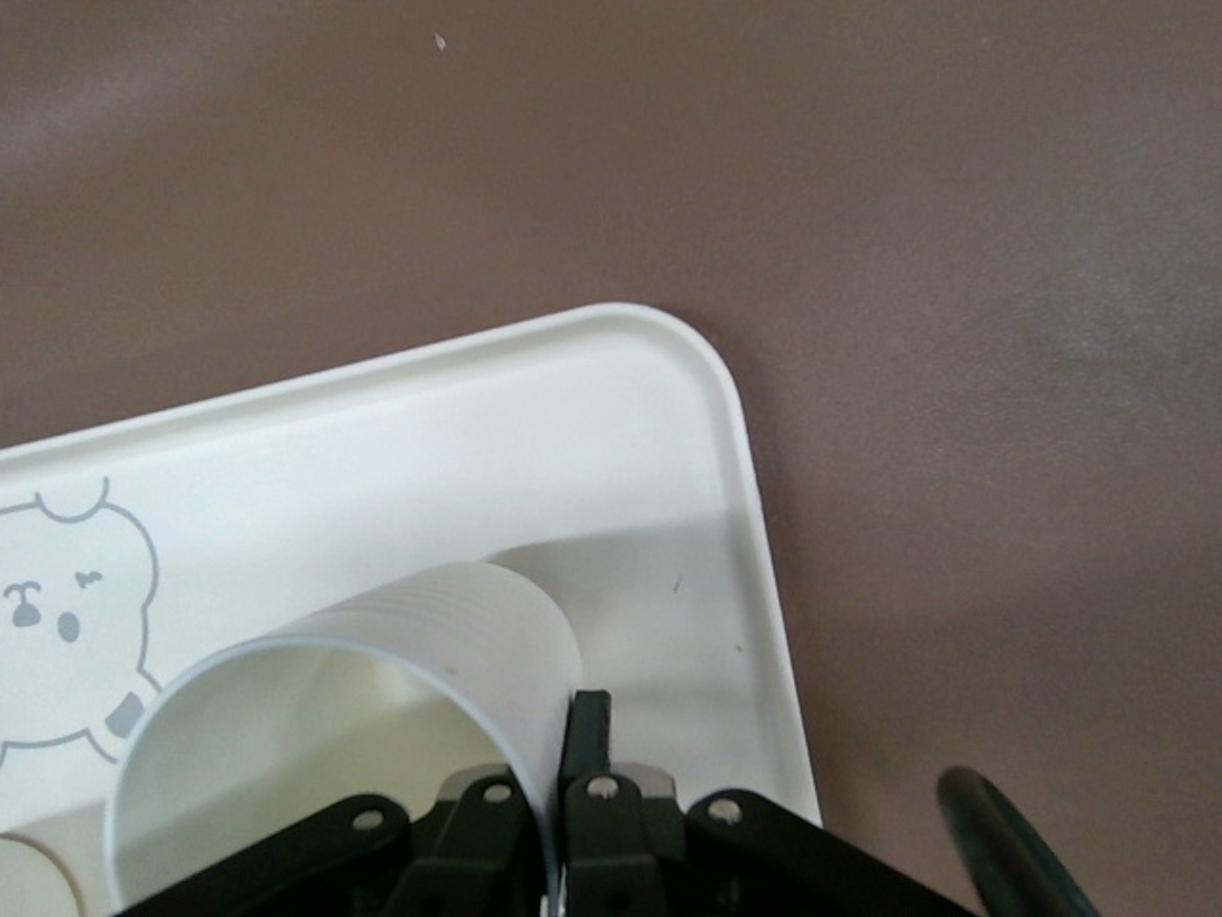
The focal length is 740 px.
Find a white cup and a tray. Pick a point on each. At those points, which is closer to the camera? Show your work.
White cup: pixel (440, 673), depth: about 12.0 cm
Tray: pixel (566, 447), depth: about 20.1 cm
Depths: 12.0 < 20.1
Answer: white cup
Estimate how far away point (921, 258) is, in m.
0.19
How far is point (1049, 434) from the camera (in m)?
0.18
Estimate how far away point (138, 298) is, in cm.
23.2
